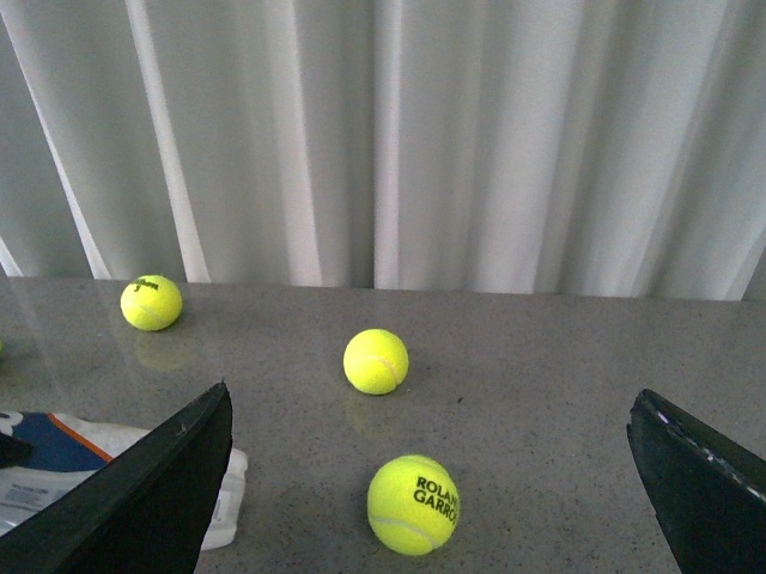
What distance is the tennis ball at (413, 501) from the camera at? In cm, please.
33.1
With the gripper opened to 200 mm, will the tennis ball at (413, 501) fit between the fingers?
Yes.
